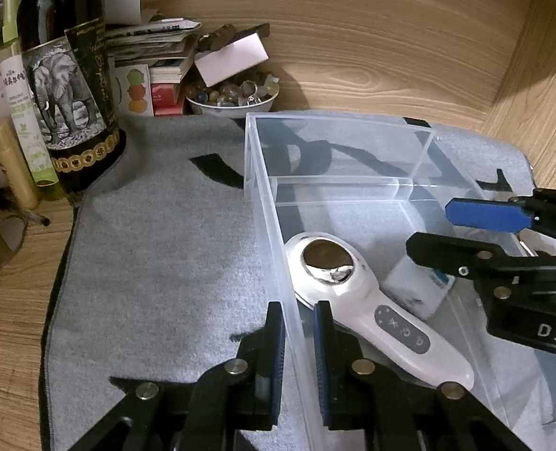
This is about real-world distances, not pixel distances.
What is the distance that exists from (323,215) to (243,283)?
9.0 centimetres

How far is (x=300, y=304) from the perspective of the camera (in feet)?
0.59

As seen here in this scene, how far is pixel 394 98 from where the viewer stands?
399 mm

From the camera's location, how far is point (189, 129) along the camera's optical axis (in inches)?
10.49

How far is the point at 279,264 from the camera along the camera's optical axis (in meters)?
0.12

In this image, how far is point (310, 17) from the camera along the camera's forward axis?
298mm

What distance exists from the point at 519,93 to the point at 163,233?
0.56m

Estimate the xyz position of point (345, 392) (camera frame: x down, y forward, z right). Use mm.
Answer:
(45, 68, 18)

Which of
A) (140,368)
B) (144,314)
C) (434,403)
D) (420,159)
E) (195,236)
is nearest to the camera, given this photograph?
(434,403)

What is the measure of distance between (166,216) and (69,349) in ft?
0.41

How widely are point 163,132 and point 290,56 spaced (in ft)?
0.65

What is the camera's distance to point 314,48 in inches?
13.10

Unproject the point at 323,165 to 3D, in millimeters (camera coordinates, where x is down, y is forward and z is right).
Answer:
(-49, 231, 36)

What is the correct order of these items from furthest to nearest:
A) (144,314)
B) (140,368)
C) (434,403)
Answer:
(144,314) → (140,368) → (434,403)

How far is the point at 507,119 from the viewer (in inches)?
14.68

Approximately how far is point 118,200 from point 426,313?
25.0 cm

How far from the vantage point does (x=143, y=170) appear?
0.791 ft

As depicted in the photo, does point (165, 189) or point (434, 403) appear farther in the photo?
point (165, 189)

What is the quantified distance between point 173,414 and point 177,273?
134 mm

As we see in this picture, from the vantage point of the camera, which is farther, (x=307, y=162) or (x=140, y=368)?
(x=307, y=162)

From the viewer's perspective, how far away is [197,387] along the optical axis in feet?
0.22

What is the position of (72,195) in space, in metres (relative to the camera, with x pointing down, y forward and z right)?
(-0.029, 0.209, -0.183)

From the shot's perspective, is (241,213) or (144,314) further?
(241,213)
